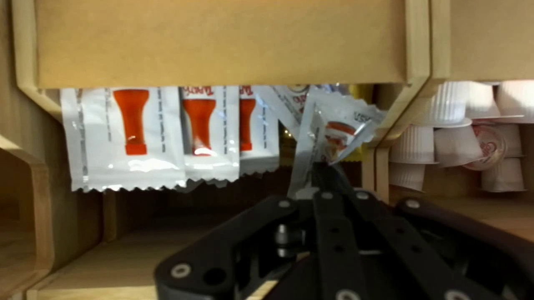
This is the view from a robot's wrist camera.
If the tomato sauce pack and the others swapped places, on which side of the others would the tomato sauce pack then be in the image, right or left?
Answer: Left.
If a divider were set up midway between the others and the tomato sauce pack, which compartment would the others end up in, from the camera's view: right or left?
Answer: Left.
